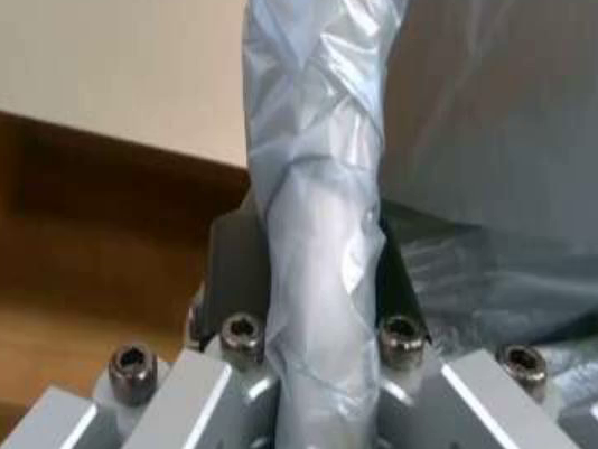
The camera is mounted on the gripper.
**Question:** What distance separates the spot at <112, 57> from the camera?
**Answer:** Around 30.5 cm.

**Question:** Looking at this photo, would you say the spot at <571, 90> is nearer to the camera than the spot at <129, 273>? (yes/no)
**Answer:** Yes.

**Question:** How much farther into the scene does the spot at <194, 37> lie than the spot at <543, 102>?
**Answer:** Around 12.4 cm deeper.

